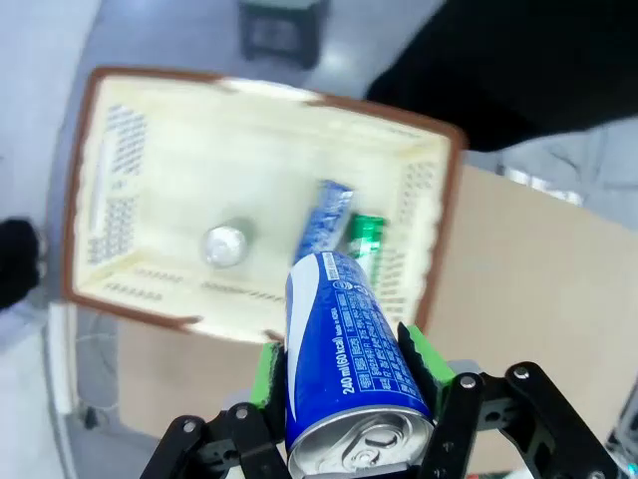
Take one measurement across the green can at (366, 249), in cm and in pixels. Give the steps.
Real size ≈ 4.6 cm
Edges: (348, 247), (380, 251)
Apparent size = √((380 - 348)² + (251 - 247)²) = 32 px
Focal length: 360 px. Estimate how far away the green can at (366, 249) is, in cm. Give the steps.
Depth = focal length · real size / apparent size = 360 · 4.6 / 32 = 51.7 cm
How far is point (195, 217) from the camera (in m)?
0.515
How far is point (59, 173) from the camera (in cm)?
125.7
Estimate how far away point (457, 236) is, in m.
0.551
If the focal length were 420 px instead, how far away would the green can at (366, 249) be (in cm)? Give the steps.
Depth = focal length · real size / apparent size = 420 · 4.6 / 32 = 60.4 cm
